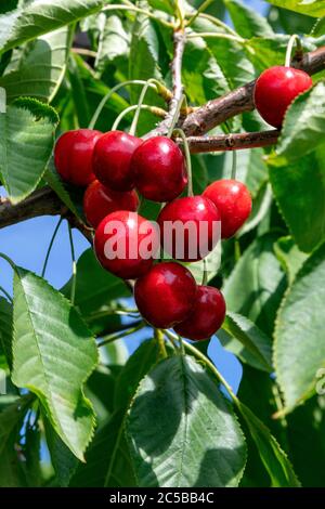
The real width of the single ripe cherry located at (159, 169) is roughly 0.023 m.
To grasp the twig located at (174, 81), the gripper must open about 0.004 m.
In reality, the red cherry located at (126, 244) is 0.025 m wide.
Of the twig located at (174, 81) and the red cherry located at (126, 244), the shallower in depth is the red cherry.
